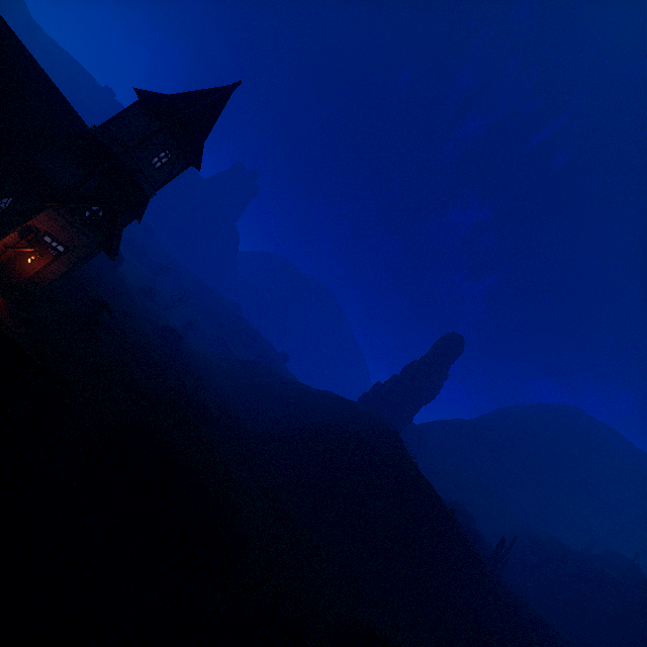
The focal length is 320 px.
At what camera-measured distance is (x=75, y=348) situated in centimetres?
1903

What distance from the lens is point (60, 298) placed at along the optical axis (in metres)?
24.2

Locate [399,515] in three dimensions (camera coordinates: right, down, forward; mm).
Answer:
(6735, 16905, 28547)

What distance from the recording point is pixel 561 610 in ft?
129

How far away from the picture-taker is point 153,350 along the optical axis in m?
35.2

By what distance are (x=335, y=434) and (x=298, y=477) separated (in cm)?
889

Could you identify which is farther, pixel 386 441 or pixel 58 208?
pixel 386 441

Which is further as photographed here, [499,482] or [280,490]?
[499,482]

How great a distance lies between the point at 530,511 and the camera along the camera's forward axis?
70.4 metres

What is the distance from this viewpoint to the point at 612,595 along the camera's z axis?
131ft

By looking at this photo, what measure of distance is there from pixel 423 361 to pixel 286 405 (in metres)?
35.6

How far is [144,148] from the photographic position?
19766 millimetres

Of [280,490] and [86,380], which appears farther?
[280,490]

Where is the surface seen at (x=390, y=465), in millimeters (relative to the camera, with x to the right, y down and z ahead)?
(7137, 15079, 34344)

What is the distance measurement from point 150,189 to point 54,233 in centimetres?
620

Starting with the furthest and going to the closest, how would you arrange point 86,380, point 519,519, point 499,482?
point 499,482 → point 519,519 → point 86,380

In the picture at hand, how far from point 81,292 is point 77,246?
34.9 ft

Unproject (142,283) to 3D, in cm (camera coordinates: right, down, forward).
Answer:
(-3779, -832, 6738)

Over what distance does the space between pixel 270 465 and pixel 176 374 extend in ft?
45.4

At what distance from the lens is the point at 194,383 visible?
3862cm

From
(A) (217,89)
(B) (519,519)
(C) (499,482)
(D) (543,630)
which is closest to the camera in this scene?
(A) (217,89)

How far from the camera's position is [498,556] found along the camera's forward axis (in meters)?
39.0

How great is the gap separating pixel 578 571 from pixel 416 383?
35981 millimetres
